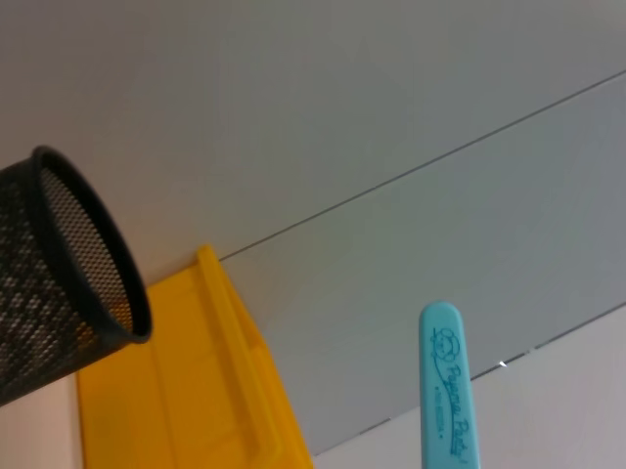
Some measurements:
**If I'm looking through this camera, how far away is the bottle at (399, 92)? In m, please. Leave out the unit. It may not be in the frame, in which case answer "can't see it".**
can't see it

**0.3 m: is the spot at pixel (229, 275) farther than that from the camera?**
Yes

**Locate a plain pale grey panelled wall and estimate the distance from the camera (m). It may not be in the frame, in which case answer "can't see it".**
(373, 106), 0.425 m

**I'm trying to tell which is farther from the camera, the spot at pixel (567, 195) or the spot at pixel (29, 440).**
spot at pixel (567, 195)

